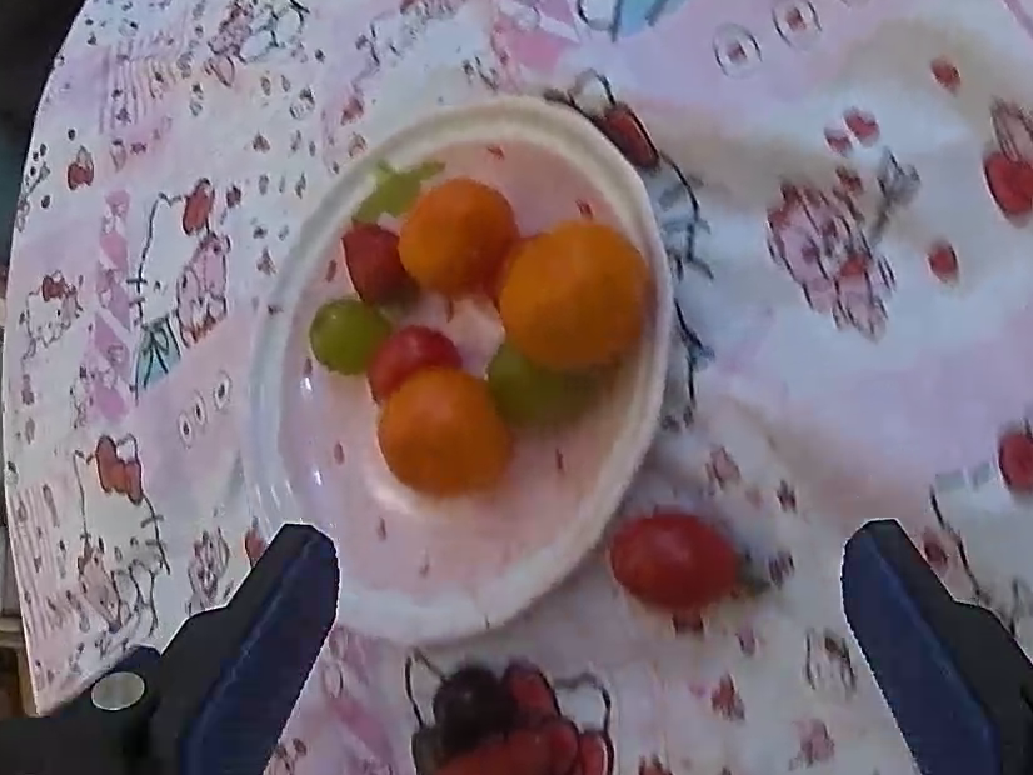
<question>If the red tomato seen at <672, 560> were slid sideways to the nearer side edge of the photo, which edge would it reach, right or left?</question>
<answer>right</answer>
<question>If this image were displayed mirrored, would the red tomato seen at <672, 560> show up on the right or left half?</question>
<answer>left</answer>
